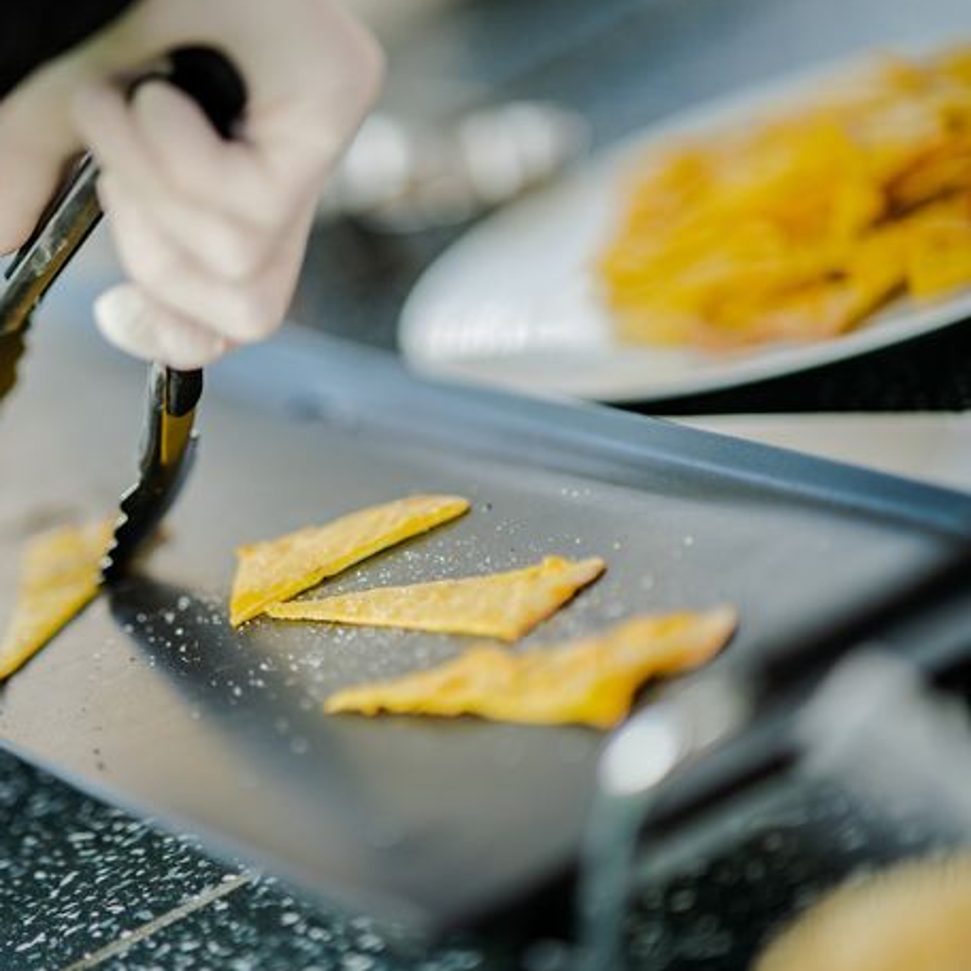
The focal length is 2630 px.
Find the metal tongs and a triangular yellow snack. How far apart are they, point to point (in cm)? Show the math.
Metal tongs: pixel (39, 282), depth ~ 96.1 cm
Triangular yellow snack: pixel (552, 676), depth ~ 87.2 cm
Gap in the image plane ~ 22.5 cm
Depth gap = 96.1 - 87.2 = 8.9 cm
Distance = sqrt(gap in the image plane**2 + depth gap**2) = sqrt(22.5**2 + 8.9**2) = 24.2 cm
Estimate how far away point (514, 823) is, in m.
0.804
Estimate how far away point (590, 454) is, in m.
1.063
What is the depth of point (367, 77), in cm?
88.7
